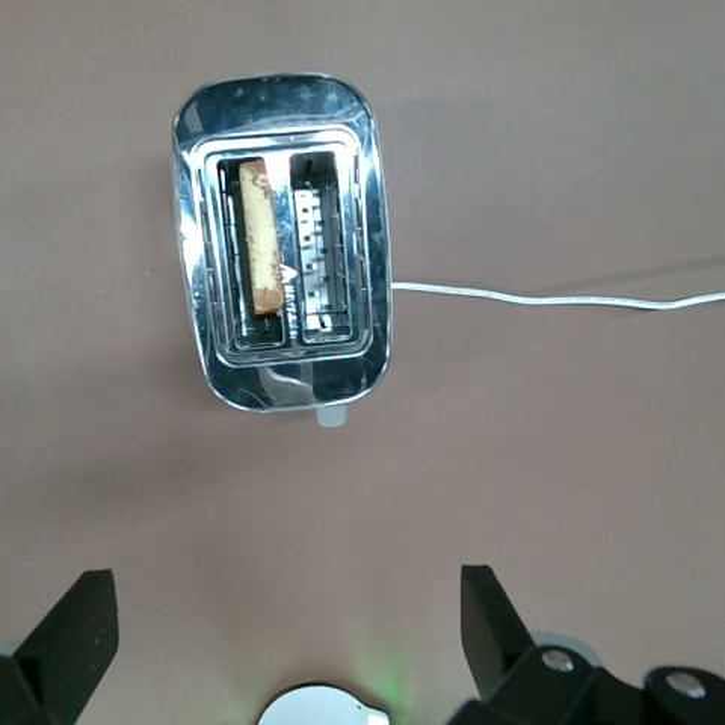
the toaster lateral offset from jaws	Left: 2 cm.
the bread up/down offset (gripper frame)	Up: 12 cm.
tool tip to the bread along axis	28 cm.
